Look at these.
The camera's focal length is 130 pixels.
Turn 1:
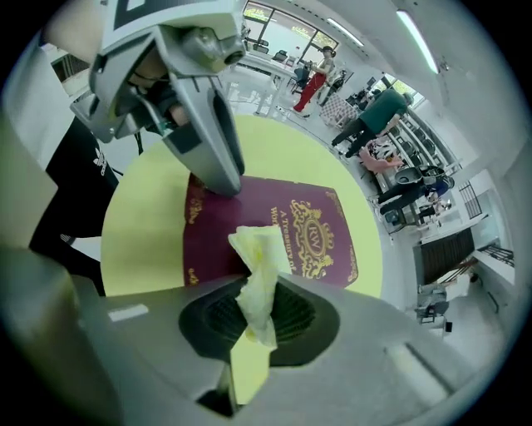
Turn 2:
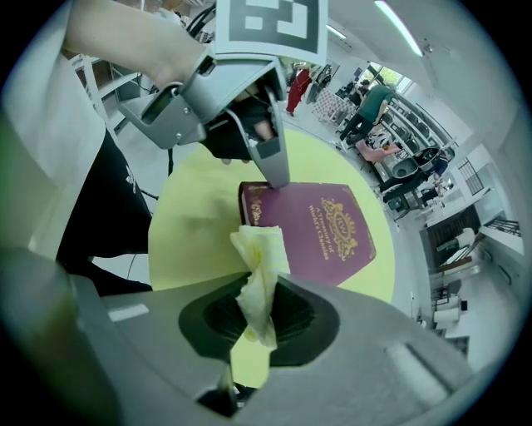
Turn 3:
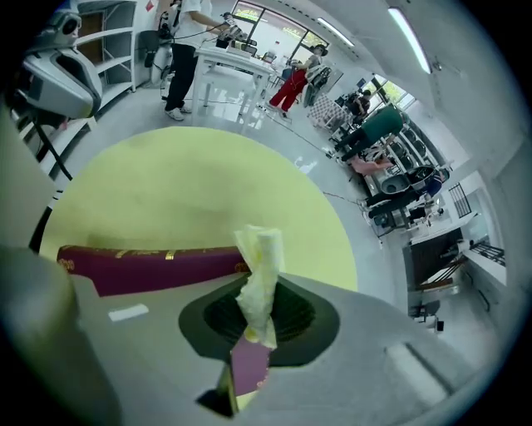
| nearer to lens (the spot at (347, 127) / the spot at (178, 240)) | the spot at (178, 240) |
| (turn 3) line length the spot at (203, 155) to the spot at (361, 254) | 2.071 meters |
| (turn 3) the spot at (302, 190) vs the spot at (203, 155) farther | the spot at (302, 190) |
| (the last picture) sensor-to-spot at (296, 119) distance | 2.303 meters |
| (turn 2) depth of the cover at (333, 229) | 0.164 meters |
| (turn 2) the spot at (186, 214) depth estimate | 0.169 meters |
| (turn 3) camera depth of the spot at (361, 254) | 1.448 meters |
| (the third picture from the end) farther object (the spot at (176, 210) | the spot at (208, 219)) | the spot at (176, 210) |
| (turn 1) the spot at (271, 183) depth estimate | 0.151 meters |
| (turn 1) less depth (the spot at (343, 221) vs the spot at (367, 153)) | the spot at (343, 221) |
